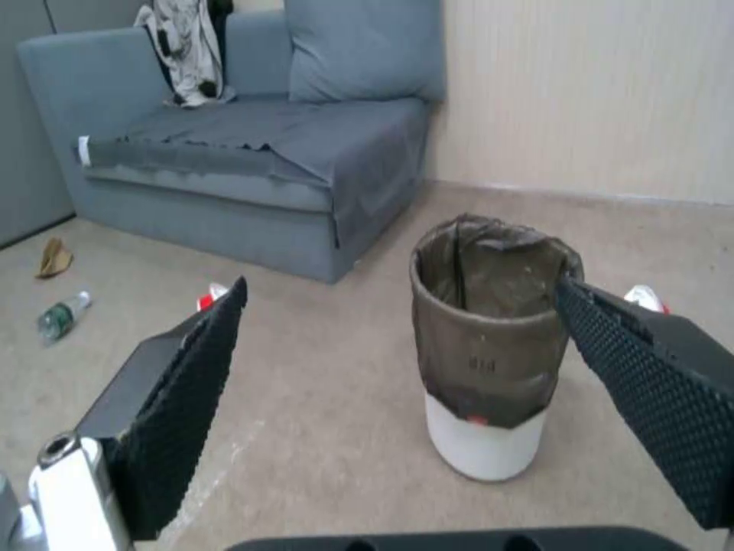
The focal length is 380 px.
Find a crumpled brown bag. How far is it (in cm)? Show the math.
Position in the image: (54, 259)
Edges: (51, 277), (62, 241)
Span in the image = √((62 − 51)² + (277 − 241)²) = 38 px
Real span ≈ 13.2 cm
Distance from the camera = focal length × real span ÷ span in the image = 380 × 13.2 ÷ 38 = 132.0 cm
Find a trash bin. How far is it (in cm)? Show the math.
Position in the image: (487, 353)
Edges: (415, 332), (559, 367)
Span in the image = √((559 − 415)² + (367 − 332)²) = 148 px
Real span ≈ 21.2 cm
Distance from the camera = focal length × real span ÷ span in the image = 380 × 21.2 ÷ 148 = 54.4 cm
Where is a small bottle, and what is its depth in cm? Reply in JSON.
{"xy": [61, 316], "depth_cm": 98.4}
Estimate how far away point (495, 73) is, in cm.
144.2
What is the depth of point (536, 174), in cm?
151.6
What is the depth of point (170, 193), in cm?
129.0
